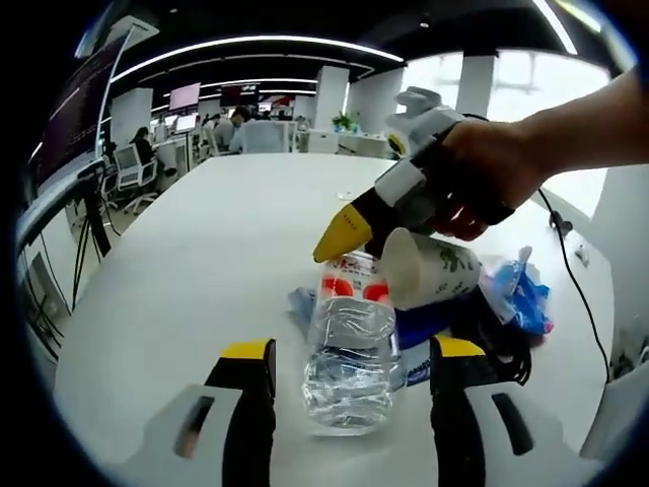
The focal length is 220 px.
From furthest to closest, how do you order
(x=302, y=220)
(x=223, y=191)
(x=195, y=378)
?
(x=223, y=191) → (x=302, y=220) → (x=195, y=378)

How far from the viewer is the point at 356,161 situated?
32.93 inches

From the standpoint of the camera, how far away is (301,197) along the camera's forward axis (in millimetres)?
423

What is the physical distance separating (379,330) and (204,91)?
6941 millimetres

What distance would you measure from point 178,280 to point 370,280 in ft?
0.685

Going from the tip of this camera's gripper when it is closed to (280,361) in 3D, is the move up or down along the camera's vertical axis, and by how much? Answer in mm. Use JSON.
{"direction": "down", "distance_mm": 34}

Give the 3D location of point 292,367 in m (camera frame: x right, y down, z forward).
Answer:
(-0.039, 0.087, 0.140)

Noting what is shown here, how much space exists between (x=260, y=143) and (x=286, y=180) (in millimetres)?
1660

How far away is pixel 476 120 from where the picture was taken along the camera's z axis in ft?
0.450

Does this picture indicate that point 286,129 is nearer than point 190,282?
No

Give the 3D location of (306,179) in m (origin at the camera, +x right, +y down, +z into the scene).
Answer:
(-0.101, -0.187, 0.535)

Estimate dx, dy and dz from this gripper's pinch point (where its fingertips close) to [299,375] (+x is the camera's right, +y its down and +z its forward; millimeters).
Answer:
(-31, 41, 11)

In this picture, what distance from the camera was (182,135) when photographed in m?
2.206

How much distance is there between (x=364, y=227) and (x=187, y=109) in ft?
11.554

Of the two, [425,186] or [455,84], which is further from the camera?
[455,84]

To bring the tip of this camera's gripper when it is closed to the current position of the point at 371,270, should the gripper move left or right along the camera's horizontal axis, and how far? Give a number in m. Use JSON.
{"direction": "right", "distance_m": 0.022}

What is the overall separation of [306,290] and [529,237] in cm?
65.5

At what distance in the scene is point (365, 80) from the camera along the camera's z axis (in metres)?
4.633

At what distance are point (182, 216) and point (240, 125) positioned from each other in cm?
198.5

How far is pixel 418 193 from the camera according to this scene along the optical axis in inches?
5.86

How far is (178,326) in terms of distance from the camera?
14.2 centimetres

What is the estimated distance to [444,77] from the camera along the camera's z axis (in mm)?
2447

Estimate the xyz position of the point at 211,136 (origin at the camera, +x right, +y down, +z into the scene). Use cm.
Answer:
(-155.5, -132.2, 187.5)

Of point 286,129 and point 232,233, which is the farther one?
point 286,129

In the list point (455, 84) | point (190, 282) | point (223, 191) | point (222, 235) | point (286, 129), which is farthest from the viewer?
point (455, 84)

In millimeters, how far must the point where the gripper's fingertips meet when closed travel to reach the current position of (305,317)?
50

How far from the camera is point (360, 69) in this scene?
4.202 meters
